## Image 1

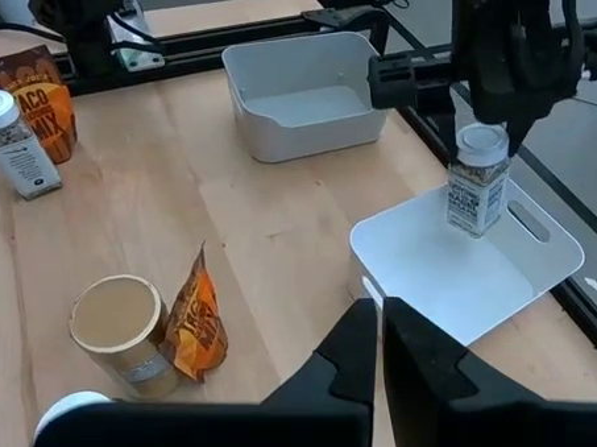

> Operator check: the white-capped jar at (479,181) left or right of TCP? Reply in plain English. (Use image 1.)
To bring the tool in line with the white-capped jar at (479,181), nudge it right.
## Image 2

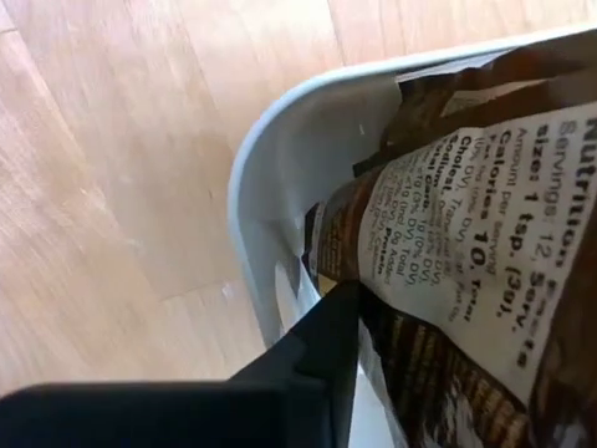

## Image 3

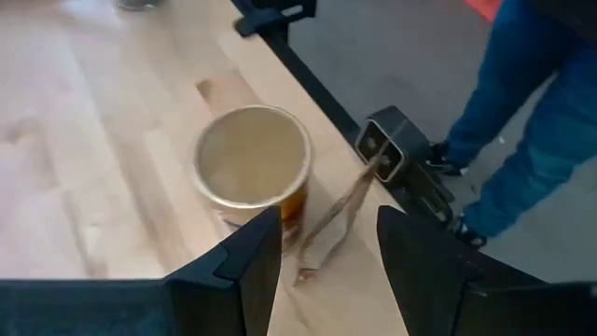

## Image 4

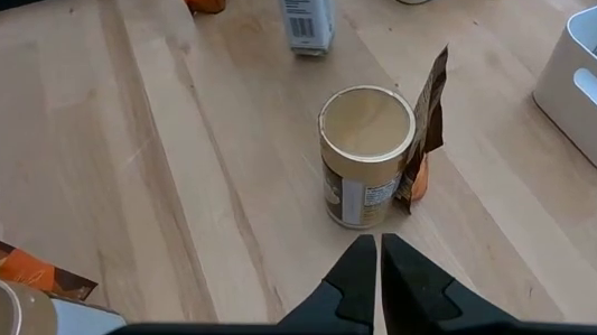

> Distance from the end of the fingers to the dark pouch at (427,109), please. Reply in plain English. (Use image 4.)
The gap between the jaw tips and the dark pouch at (427,109) is about 5.9 inches.
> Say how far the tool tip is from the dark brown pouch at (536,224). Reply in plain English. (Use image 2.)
Measured from the fingertips, the dark brown pouch at (536,224) is 2.3 inches away.
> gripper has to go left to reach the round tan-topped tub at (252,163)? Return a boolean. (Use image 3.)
true
